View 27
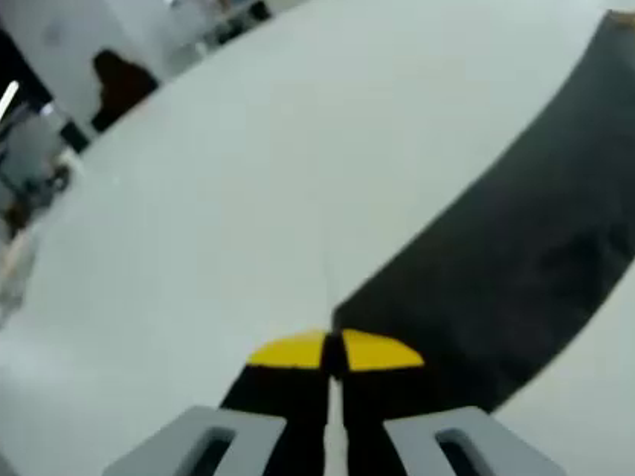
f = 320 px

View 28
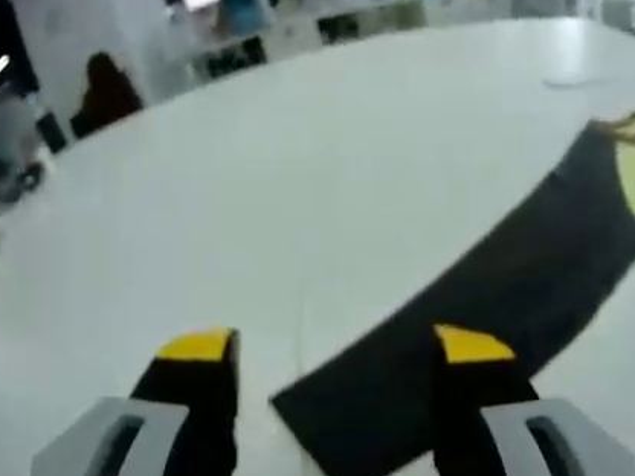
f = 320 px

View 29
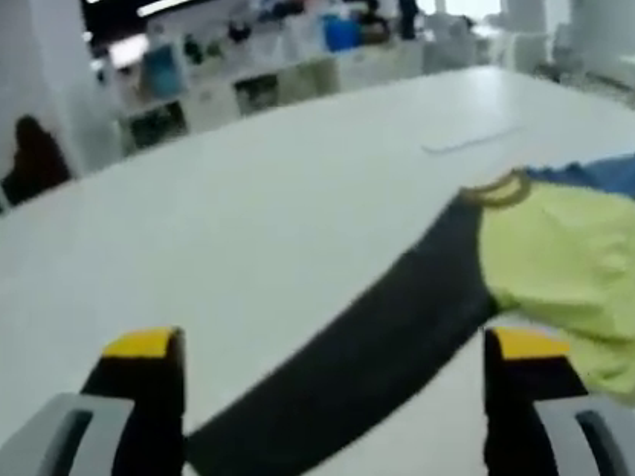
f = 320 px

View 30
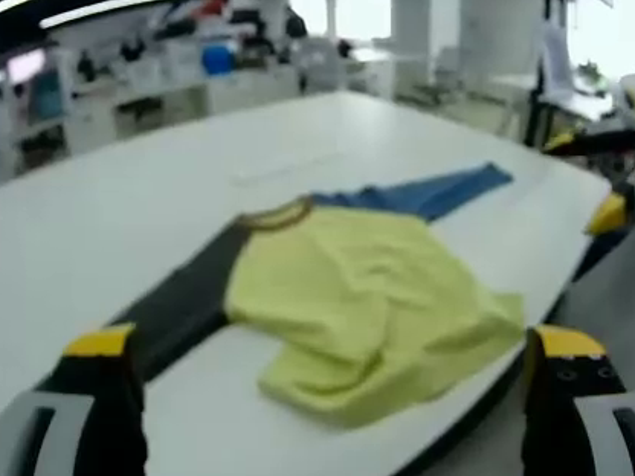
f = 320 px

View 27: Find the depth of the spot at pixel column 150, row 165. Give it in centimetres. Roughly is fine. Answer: approx. 50 centimeters
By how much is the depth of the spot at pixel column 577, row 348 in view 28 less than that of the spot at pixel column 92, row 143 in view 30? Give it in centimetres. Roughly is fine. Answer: 172 centimeters
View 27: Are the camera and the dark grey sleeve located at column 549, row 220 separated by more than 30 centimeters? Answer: no
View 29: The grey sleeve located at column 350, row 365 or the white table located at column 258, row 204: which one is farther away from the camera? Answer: the white table
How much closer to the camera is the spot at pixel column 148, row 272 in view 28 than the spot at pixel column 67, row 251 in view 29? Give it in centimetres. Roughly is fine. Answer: 20 centimeters
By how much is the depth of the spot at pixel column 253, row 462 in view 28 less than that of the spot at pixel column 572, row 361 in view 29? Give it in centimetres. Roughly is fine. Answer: 4 centimeters
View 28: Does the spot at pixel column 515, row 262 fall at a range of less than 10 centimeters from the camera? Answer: no
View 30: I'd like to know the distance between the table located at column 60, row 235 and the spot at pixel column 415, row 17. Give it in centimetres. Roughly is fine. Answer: approx. 467 centimeters
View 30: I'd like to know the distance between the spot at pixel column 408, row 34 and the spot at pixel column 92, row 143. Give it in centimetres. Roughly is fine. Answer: approx. 415 centimeters
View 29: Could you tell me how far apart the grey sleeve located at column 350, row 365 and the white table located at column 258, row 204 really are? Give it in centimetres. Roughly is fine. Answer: approx. 33 centimeters
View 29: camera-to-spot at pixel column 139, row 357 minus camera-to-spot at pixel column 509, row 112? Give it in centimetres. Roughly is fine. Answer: approx. -59 centimeters
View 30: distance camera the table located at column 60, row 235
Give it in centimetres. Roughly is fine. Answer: approx. 50 centimeters
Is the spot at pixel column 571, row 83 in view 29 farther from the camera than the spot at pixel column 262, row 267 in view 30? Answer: yes
